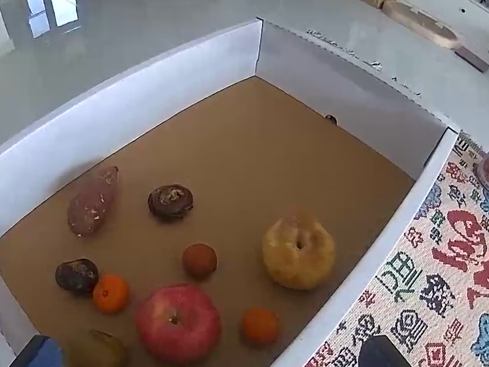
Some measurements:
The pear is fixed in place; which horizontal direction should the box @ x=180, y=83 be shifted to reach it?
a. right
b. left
b
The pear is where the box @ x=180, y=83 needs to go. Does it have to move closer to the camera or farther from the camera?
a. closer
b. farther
a
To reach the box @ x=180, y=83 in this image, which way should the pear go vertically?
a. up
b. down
a
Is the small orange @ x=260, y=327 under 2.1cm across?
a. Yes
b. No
b
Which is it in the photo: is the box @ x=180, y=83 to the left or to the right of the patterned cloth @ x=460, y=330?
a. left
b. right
a
